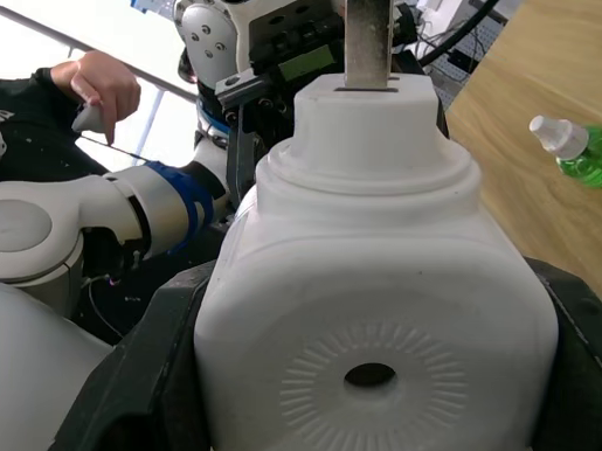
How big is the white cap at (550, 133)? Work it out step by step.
Real span ≈ 4.6 cm
Edges: (530, 124), (585, 149)
Span in pixels = √((585 − 530)² + (149 − 124)²) = 60 px
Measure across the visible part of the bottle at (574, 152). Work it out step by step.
Real span ≈ 3.8 cm
Edges: (565, 173), (587, 126)
Span in pixels = √((587 − 565)² + (173 − 126)²) = 52 px
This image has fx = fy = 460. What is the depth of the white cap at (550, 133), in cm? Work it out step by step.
Distance from the camera = focal length × real span ÷ span in pixels = 460 × 4.6 ÷ 60 = 35.3 cm
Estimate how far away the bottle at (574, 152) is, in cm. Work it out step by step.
Distance from the camera = focal length × real span ÷ span in pixels = 460 × 3.8 ÷ 52 = 33.6 cm
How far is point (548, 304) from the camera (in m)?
0.067
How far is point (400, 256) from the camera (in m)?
0.063
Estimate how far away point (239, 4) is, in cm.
15.6
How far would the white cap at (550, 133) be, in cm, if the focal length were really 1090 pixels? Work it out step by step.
Distance from the camera = focal length × real span ÷ span in pixels = 1090 × 4.6 ÷ 60 = 83.6 cm
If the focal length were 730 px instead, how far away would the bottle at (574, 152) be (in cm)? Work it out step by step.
Distance from the camera = focal length × real span ÷ span in pixels = 730 × 3.8 ÷ 52 = 53.3 cm
